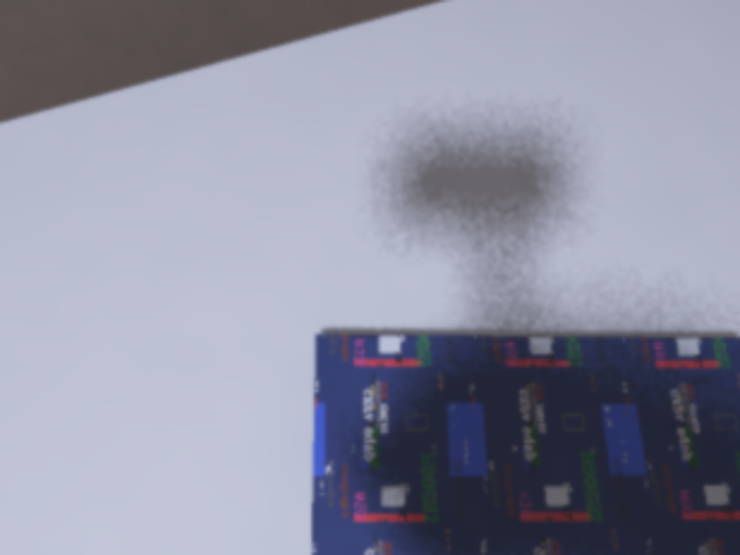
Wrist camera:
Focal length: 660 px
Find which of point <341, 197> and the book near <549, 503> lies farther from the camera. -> Of point <341, 197> and the book near <549, 503>, the more distant from the viewpoint is point <341, 197>.
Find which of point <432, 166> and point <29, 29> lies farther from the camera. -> Of point <432, 166> and point <29, 29>, the more distant from the viewpoint is point <29, 29>.
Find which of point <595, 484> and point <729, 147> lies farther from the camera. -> Of point <595, 484> and point <729, 147>, the more distant from the viewpoint is point <729, 147>.
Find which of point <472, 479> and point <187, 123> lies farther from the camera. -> Of point <472, 479> and point <187, 123>, the more distant from the viewpoint is point <187, 123>.
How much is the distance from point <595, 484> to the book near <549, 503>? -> A straight line from point <595, 484> to the book near <549, 503> would be 2.1 cm long.
